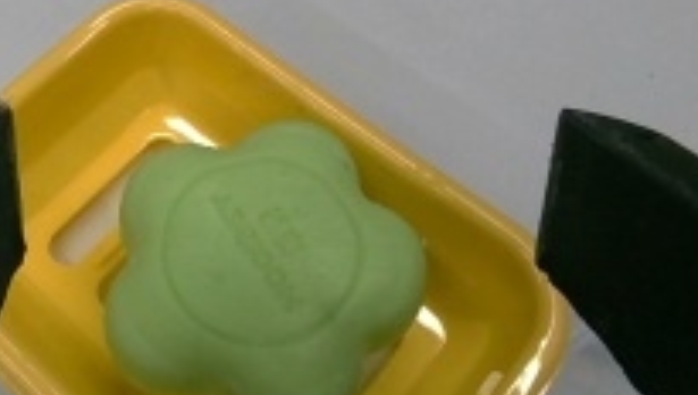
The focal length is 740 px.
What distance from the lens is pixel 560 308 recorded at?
0.157 m

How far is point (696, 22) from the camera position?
0.240 m

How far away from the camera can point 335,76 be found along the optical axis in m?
0.215

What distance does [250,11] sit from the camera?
22.1 cm

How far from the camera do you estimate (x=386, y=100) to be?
8.44 inches

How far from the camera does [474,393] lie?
159mm

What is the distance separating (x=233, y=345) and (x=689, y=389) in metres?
0.075

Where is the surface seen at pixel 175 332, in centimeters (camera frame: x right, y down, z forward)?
(-3.2, 2.5, 13.5)

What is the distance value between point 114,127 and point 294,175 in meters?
0.062

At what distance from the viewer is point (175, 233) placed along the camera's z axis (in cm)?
14.1

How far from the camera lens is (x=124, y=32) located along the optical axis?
17.6cm

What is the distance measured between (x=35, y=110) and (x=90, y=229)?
0.033 m

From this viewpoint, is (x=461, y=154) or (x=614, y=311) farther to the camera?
(x=461, y=154)

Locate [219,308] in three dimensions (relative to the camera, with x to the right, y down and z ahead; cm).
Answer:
(-2.4, 2.0, 13.6)

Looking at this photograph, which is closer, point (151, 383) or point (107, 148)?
point (151, 383)

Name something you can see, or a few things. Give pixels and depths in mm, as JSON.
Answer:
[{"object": "yellow soap dish", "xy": [178, 69], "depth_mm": 187}, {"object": "green flower-shaped soap", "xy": [270, 274], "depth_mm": 140}]

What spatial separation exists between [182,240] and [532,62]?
0.130 meters
